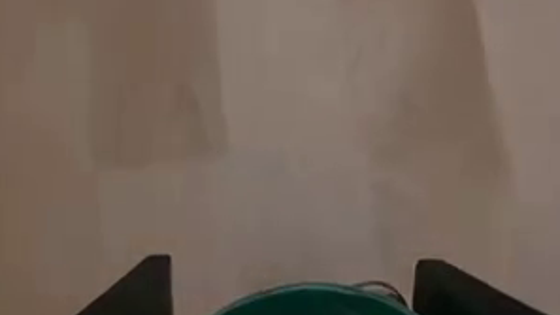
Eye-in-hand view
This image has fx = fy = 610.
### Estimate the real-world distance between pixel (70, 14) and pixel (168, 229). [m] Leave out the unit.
0.084

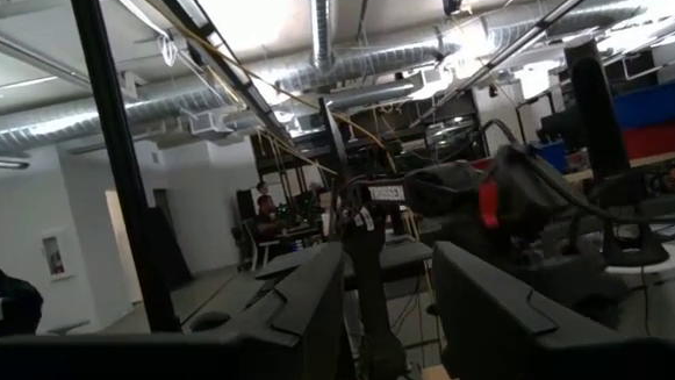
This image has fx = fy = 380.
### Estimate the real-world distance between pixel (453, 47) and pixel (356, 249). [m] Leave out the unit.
4.523

